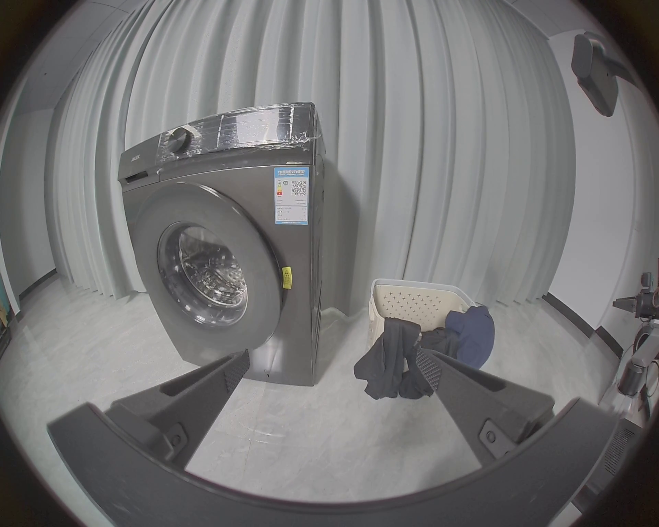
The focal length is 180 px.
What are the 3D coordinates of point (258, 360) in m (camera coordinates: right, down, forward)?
(-0.233, 0.324, 0.522)

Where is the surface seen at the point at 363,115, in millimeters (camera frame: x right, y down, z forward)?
(147, -632, 623)

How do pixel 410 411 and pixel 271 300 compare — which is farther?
pixel 410 411

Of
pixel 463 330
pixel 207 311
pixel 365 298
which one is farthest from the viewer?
pixel 365 298

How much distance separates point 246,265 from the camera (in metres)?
0.355

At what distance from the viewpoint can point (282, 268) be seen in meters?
0.387

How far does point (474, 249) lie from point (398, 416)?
96.0 centimetres

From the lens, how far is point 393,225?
82.5 centimetres

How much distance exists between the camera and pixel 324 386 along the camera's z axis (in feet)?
1.966

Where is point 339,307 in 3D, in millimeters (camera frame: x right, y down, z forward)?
(62, 255, 995)

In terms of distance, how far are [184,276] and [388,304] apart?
773 millimetres

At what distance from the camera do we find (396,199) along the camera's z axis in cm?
78.0

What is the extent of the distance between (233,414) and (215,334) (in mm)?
315

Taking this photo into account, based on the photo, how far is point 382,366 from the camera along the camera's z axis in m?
0.459

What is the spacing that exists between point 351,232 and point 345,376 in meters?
0.632

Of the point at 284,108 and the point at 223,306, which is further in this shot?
the point at 223,306

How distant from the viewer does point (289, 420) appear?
0.469 metres

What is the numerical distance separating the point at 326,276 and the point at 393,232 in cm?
40.2

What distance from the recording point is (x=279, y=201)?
12.99 inches

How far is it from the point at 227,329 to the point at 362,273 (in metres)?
0.679

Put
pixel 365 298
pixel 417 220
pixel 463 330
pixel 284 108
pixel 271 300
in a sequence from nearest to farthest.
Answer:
pixel 284 108 → pixel 271 300 → pixel 463 330 → pixel 417 220 → pixel 365 298

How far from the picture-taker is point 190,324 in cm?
44.7

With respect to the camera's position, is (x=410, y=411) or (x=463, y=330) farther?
(x=410, y=411)
